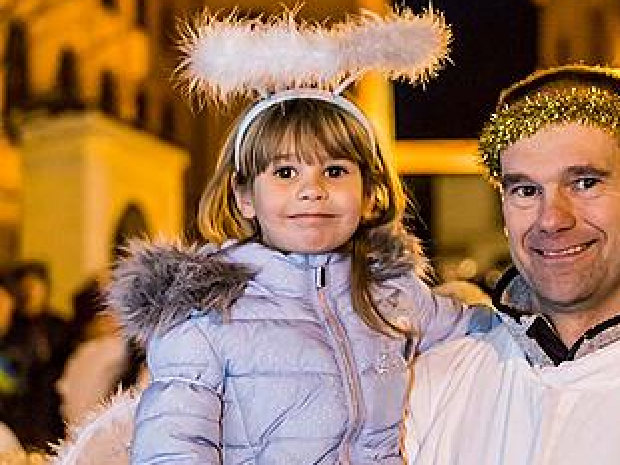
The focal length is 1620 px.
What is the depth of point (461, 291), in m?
4.475
